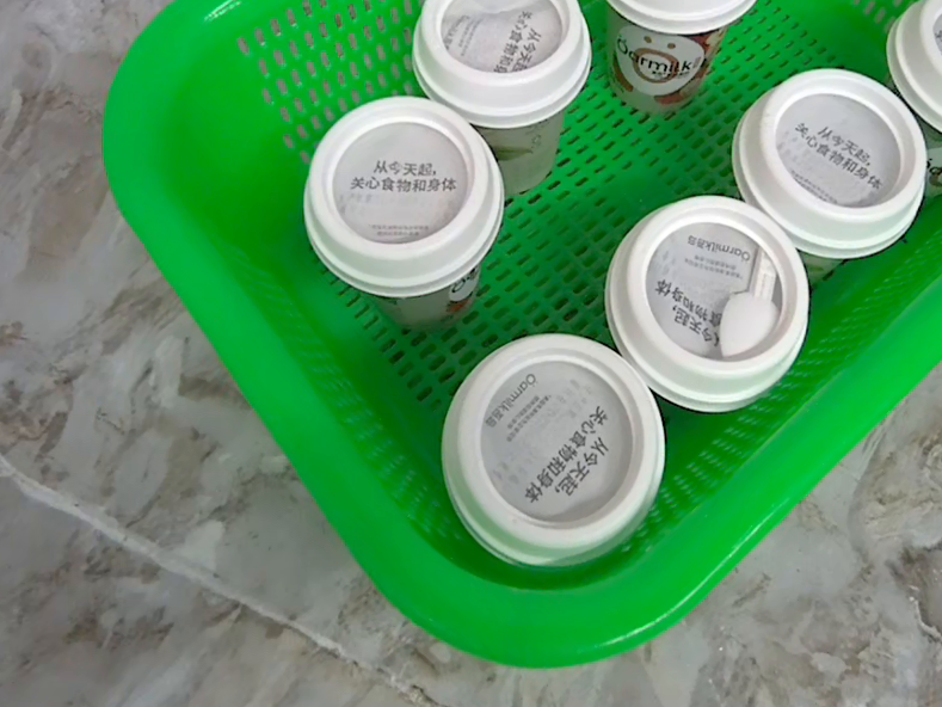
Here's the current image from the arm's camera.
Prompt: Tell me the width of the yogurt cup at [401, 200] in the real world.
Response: Best guess: 68 mm.

